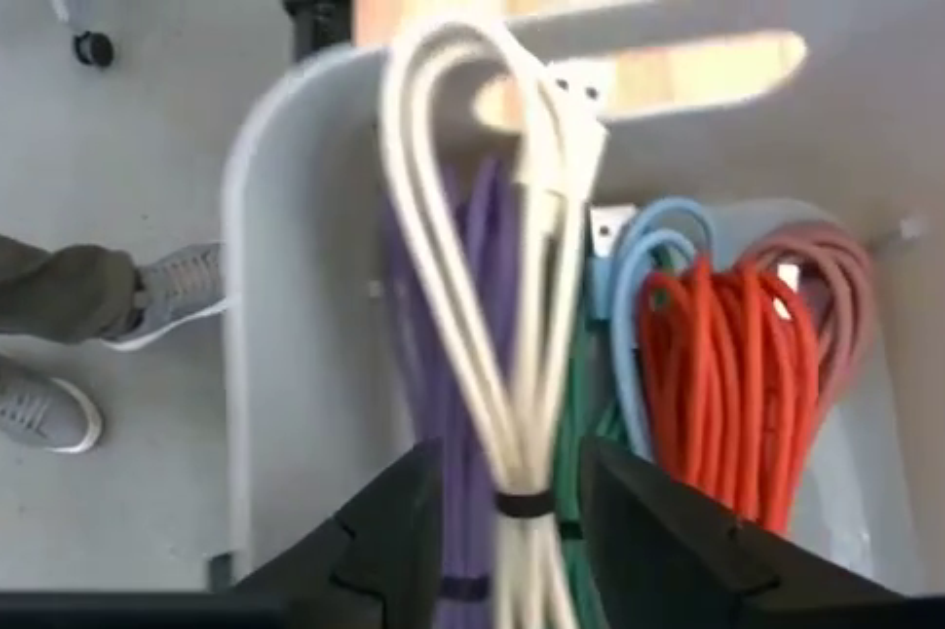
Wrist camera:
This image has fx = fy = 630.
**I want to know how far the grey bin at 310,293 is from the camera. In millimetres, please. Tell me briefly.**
Somewhere near 122 mm.

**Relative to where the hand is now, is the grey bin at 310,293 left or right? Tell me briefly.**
Left for the grey bin at 310,293.

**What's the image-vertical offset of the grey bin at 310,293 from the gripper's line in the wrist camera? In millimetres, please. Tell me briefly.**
Looks like 24 mm up.

